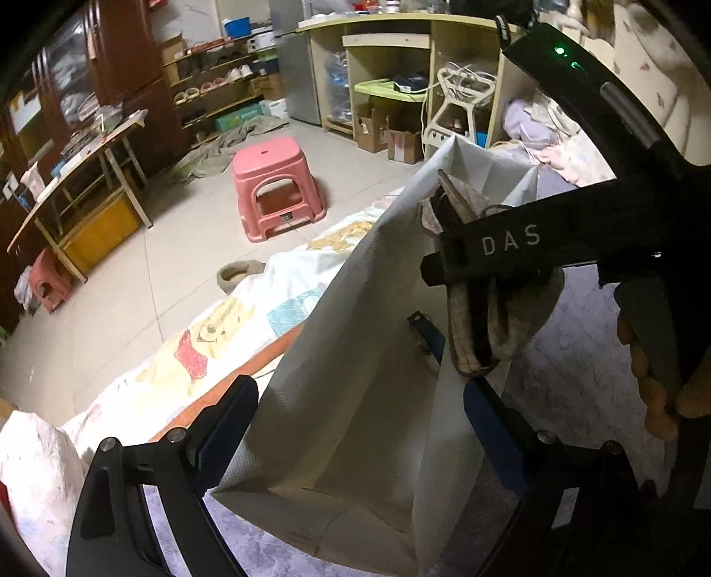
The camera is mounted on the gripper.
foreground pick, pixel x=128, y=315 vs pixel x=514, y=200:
pixel x=514, y=200
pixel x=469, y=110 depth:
67.5 cm
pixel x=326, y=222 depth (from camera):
90.5 cm
